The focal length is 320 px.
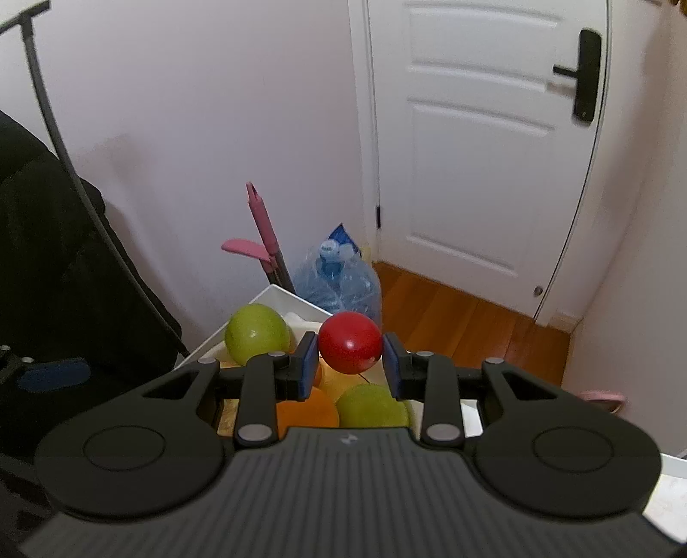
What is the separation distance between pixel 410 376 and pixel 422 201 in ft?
3.800

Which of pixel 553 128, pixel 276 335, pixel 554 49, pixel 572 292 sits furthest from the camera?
pixel 572 292

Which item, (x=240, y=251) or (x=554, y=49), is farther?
(x=554, y=49)

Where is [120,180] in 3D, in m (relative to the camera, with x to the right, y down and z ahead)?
(-0.459, -0.172, 0.510)

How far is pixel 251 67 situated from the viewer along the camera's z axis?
26.32 inches

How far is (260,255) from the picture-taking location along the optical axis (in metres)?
0.490

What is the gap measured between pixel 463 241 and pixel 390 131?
0.499m

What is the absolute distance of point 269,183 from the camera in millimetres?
879

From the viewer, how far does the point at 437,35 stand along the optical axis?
0.766m

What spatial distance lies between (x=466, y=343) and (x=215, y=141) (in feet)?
3.559

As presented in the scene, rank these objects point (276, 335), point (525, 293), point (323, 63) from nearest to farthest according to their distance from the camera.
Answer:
point (276, 335)
point (323, 63)
point (525, 293)

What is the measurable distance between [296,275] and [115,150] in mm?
700

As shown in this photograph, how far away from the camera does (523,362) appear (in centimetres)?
105.1

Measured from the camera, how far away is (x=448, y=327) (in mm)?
1211

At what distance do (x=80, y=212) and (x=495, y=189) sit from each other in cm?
111.5

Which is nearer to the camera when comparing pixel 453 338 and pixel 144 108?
pixel 144 108

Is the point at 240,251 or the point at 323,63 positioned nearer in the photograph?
the point at 240,251

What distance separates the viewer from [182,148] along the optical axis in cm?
61.1

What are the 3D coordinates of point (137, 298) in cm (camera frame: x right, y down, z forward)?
(-38.5, 6.1, 49.5)

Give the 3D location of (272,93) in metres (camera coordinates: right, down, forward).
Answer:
(-0.201, -0.462, 0.760)

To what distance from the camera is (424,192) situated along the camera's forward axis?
115.8 centimetres

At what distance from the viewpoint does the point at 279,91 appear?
77.5 centimetres

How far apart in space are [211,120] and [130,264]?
14.75 inches
